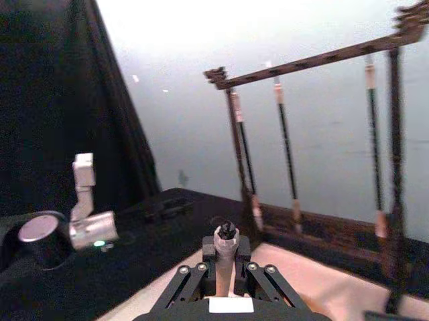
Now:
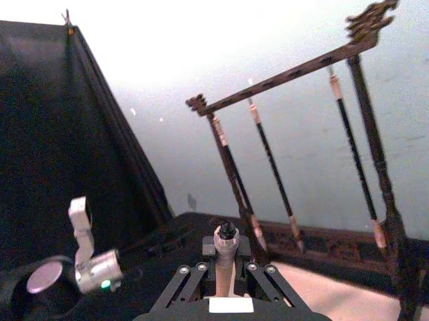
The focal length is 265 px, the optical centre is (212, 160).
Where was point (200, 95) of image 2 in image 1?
[221, 68]
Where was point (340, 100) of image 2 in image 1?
[371, 90]
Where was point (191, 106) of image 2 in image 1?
[209, 78]
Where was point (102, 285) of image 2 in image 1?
[96, 244]
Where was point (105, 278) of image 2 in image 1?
[100, 237]
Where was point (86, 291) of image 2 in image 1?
[79, 248]
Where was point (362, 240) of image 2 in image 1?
[362, 229]
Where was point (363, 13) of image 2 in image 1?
[417, 5]
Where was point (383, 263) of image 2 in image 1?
[378, 252]
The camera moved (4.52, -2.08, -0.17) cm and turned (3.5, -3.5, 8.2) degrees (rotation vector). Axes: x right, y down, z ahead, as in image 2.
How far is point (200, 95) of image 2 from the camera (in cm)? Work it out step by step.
Match in image 1: (221, 68)
Lens distortion: small
With the camera's turn undone = (221, 68) rotated by (-3.5, 3.5, -8.2) degrees = (225, 84)
Parallax in x = 225 - 200 = 25 px
Pixels from centre = 225 - 212 = 13 px
Depth = (focal length * move right - pixels from centre * move ahead) / parallax = (265 * 4.52 - 13 * (-0.17)) / 25 = (1197.8 - (-2.21)) / 25 = 1200.01 / 25 = 48.0 cm
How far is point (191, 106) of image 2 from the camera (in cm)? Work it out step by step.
Match in image 1: (209, 78)
Lens distortion: small
With the camera's turn undone = (209, 78) rotated by (-3.5, 3.5, -8.2) degrees = (215, 95)
Parallax in x = 215 - 191 = 24 px
Pixels from centre = 215 - 212 = 3 px
Depth = (focal length * move right - pixels from centre * move ahead) / parallax = (265 * 4.52 - 3 * (-0.17)) / 24 = (1197.8 - (-0.51)) / 24 = 1198.31 / 24 = 49.9 cm
